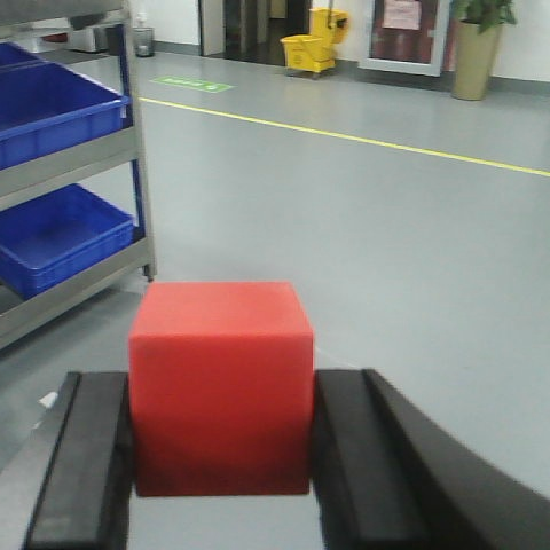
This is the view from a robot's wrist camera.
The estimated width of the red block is 3.6 cm.
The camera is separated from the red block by 13.1 cm.
